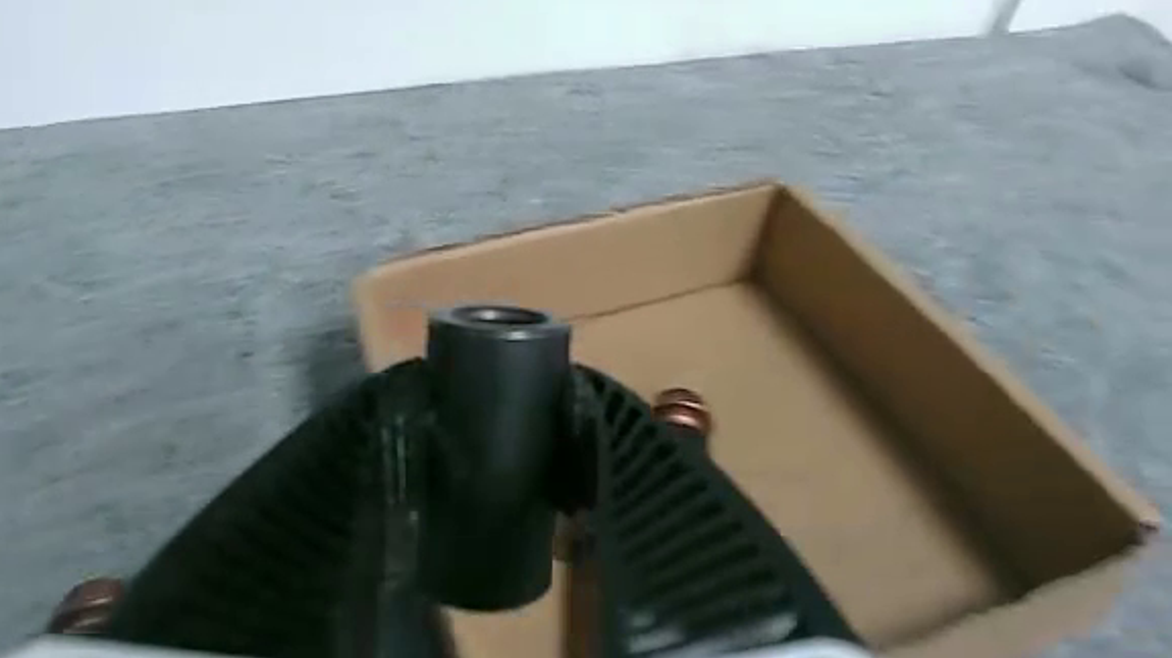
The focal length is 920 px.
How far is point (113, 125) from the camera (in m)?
0.416
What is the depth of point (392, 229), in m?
0.351
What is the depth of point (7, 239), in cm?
34.6
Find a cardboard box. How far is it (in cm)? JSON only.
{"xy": [961, 526], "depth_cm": 23.8}
